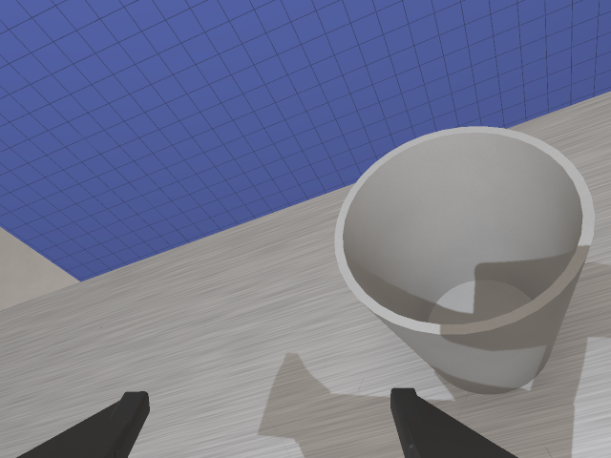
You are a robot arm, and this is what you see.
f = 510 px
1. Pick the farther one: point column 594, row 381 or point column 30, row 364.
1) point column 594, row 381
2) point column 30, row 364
2
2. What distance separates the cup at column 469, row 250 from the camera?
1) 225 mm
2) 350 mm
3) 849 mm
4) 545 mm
1
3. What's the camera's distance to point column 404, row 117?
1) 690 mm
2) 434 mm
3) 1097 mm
1
